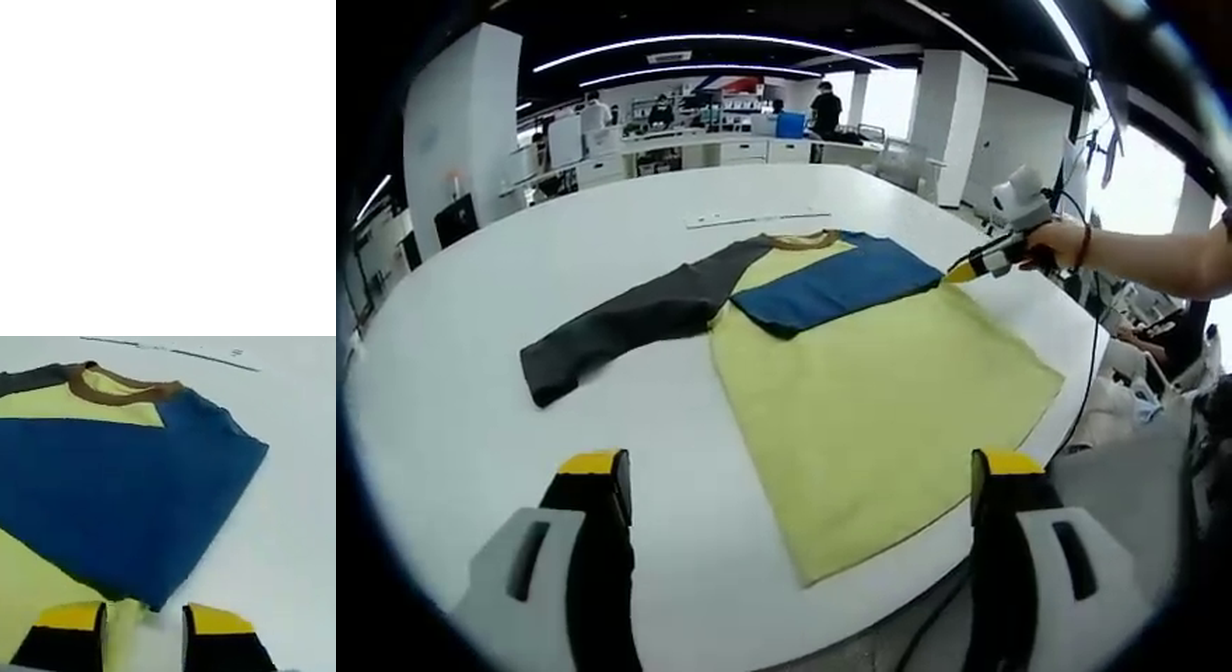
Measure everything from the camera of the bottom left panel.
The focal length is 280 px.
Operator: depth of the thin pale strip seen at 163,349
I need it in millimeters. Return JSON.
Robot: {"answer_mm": 338}
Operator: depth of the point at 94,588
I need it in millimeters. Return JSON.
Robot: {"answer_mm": 146}
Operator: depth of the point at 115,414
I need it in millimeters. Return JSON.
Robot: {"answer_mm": 240}
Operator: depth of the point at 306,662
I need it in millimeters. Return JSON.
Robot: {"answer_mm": 119}
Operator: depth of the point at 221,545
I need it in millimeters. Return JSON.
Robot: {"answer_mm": 165}
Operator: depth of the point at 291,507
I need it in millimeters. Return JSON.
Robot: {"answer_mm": 181}
